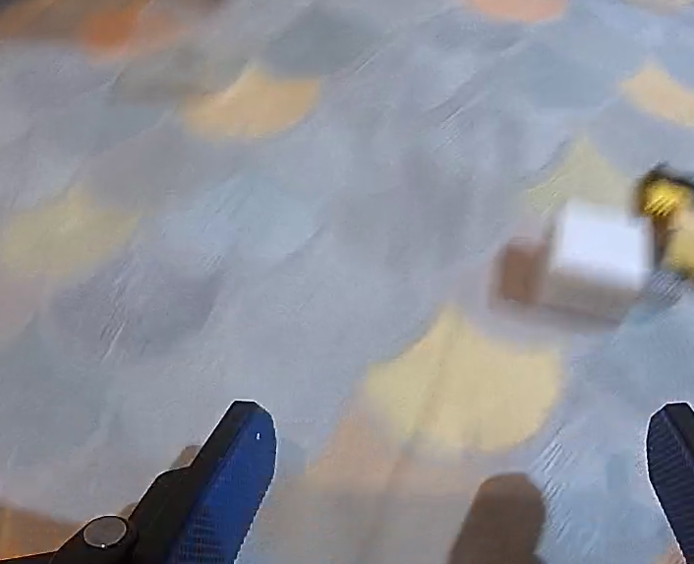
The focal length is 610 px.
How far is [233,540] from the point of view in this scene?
0.323 feet

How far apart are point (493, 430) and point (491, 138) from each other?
11.2 centimetres

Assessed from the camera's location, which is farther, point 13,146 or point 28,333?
point 13,146

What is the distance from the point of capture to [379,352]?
6.52 inches

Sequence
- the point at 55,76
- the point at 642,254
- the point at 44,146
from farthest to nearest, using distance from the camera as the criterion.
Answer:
the point at 55,76, the point at 44,146, the point at 642,254

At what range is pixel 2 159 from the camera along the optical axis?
216 mm

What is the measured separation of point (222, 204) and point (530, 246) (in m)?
0.103

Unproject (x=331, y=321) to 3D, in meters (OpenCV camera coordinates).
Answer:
(-0.004, 0.011, 0.172)

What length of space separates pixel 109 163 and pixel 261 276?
0.083 meters

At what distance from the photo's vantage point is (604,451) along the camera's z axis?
0.477ft

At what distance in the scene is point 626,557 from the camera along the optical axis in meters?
0.127

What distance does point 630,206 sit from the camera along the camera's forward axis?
0.646 ft

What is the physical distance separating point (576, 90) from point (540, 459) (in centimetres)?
15.8

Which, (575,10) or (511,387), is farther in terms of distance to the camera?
(575,10)

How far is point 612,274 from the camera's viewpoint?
153mm

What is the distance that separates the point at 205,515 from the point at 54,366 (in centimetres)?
9.6

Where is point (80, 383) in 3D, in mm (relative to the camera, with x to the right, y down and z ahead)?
(-76, 29, 157)

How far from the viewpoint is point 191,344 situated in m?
0.166

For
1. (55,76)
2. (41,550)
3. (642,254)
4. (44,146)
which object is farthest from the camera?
(55,76)

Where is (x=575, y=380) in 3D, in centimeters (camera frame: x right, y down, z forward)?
(6.3, 2.8, 15.9)

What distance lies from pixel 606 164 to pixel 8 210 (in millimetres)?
223

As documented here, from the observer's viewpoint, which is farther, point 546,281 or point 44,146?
point 44,146

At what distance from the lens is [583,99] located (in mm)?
226
